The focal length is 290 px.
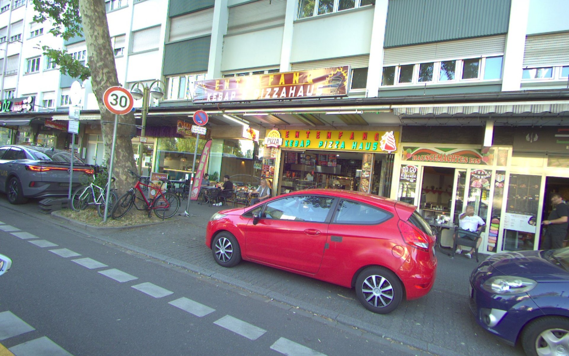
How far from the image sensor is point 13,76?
24576 millimetres

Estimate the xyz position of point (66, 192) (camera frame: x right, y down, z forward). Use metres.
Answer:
(-6.18, 0.17, 8.23)

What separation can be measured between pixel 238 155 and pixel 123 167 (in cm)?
586

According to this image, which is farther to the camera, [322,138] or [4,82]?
[4,82]

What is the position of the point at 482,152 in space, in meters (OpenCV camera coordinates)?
(5.36, -0.86, 7.97)

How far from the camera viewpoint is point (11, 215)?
6.95 meters

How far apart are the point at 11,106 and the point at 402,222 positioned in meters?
26.3

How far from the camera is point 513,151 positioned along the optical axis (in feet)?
25.5

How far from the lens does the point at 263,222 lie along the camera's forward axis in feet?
14.9

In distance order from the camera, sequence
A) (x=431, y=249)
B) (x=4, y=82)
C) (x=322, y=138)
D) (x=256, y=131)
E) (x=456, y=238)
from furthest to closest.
(x=4, y=82) > (x=256, y=131) > (x=322, y=138) > (x=456, y=238) > (x=431, y=249)

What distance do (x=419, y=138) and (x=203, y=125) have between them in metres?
6.41

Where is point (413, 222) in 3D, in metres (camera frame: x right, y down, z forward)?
(1.66, 0.45, 3.82)

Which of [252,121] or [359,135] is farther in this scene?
[252,121]

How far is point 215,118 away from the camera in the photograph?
11.7m

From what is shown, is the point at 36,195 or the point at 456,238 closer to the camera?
the point at 456,238

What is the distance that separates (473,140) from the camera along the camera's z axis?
8148mm

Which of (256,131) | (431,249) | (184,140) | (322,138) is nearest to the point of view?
(431,249)

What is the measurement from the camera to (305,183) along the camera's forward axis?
1511cm

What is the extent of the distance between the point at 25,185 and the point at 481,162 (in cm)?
1228

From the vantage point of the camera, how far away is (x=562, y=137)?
7.22m

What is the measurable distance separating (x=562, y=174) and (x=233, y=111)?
31.2 ft

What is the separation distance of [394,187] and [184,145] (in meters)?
14.3

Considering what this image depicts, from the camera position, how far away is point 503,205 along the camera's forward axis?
777 cm
